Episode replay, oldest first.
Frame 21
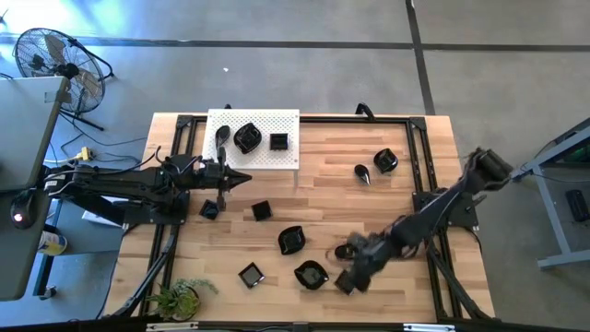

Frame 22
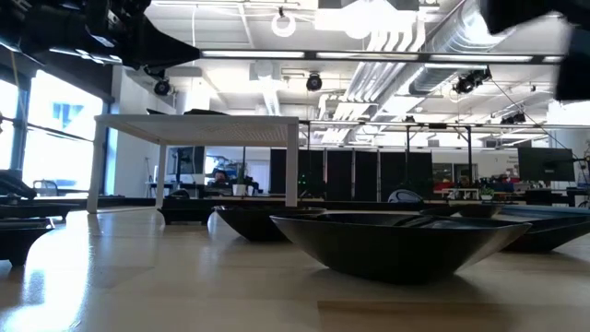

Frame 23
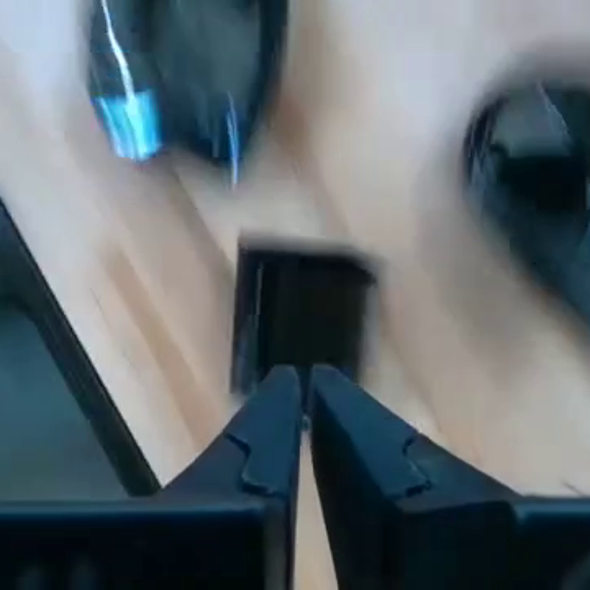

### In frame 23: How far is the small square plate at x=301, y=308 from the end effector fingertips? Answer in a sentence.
I'd put it at 0.088 meters.

